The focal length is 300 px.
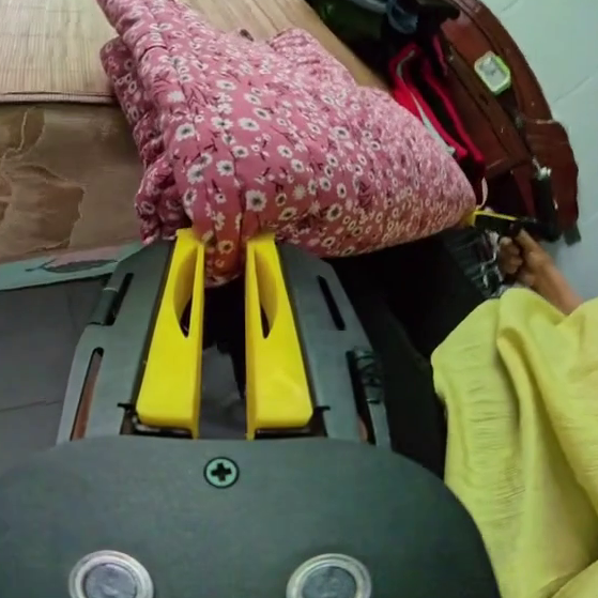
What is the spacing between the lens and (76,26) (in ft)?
0.560

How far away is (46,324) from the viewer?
1.791ft

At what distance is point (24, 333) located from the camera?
0.503 metres

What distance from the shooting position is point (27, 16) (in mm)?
128

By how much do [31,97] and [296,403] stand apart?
284mm

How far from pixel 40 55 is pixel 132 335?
303 millimetres

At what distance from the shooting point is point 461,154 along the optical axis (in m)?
0.773

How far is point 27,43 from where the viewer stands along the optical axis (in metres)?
0.131

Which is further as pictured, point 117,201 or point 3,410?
point 3,410

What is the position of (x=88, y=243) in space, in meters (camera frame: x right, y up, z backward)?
(-0.230, 0.055, -0.273)

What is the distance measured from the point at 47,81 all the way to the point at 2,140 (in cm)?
7.0

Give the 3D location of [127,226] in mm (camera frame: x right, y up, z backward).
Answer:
(-191, 78, -295)

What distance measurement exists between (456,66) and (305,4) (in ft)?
2.741

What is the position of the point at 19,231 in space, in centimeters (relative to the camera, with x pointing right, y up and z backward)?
(-25.7, 5.2, -19.4)

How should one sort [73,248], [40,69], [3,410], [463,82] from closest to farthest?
[40,69], [73,248], [3,410], [463,82]

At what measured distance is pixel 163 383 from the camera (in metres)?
0.068

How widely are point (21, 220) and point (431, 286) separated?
1.689 ft

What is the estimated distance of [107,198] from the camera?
0.241 meters

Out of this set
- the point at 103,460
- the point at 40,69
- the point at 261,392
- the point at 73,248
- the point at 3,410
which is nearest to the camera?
the point at 103,460

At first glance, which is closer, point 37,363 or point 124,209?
point 124,209

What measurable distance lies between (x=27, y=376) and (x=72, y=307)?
20.4 centimetres

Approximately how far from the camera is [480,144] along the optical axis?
1.096 meters
